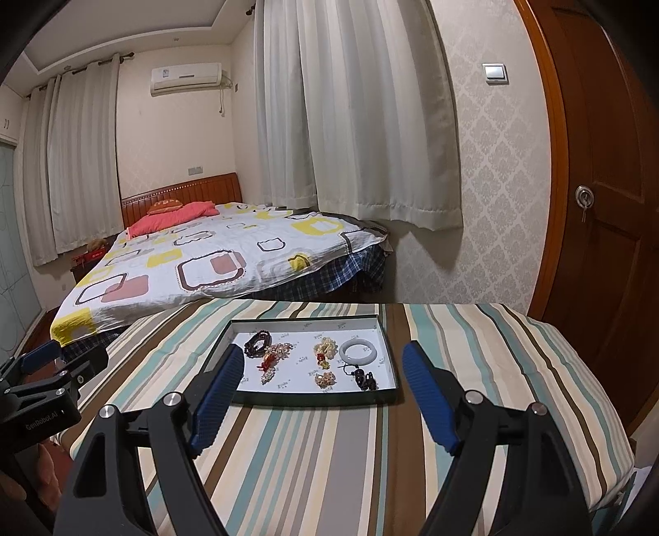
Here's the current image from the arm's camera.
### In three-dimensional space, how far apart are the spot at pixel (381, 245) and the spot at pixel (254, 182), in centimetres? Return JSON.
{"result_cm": 178.2}

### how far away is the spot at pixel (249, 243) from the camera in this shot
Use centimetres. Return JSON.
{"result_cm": 105.7}

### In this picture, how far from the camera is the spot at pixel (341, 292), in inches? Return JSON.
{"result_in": 43.5}

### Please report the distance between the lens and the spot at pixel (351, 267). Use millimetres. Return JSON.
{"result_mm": 1038}

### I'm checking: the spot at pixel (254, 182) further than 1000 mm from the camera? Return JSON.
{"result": true}

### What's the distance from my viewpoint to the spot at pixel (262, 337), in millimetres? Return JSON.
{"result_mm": 521}

